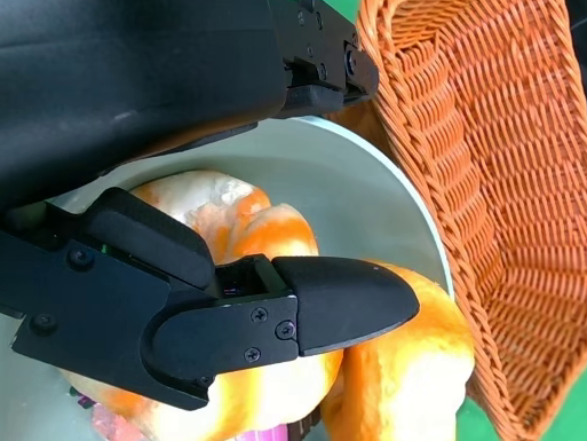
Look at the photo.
(1) Can you tell me whether pixel (508,371) or pixel (404,134) is closer to the camera?
Solution: pixel (404,134)
(2) Find the depth of pixel (406,213). (in centimeters)
Solution: 20.1
(3) How far is pixel (418,52) from where the picture was taken, in centimeters?
Solution: 32.3
